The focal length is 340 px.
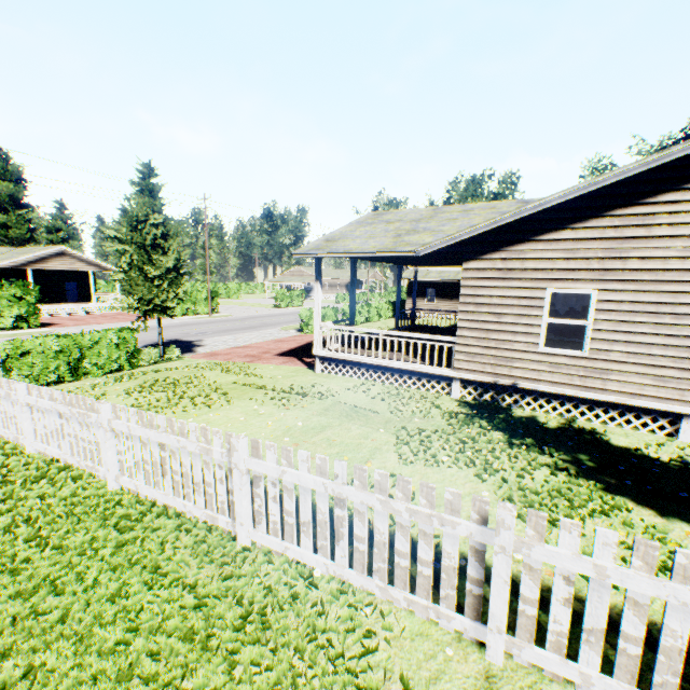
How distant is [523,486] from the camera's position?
4578 mm

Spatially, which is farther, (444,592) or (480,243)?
(480,243)

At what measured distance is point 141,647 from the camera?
2.62 m

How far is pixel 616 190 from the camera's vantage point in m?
7.64

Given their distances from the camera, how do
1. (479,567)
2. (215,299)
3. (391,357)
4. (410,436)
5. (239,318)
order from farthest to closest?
(215,299)
(239,318)
(391,357)
(410,436)
(479,567)

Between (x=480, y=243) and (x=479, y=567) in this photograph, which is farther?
(x=480, y=243)

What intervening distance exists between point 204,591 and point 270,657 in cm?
94

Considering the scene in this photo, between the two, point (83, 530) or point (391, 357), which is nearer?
point (83, 530)

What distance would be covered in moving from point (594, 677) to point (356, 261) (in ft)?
43.0

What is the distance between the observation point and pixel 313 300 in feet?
231

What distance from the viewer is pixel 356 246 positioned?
1106cm

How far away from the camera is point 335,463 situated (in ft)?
9.87

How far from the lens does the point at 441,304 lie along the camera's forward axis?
1372 inches

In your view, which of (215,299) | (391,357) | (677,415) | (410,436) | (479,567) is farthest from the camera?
(215,299)

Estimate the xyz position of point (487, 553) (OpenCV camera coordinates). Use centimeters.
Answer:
(146, 213, 352)

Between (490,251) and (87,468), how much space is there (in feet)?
31.6

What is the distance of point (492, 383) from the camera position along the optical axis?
9.62 meters

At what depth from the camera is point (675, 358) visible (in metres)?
7.54

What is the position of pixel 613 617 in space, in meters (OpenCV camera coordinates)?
(2.24, 2.27, 2.87)

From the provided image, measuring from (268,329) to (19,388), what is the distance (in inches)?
895

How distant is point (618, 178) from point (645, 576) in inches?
319

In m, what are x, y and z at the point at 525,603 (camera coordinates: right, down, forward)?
(1.27, 1.81, 2.42)

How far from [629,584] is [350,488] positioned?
1879mm
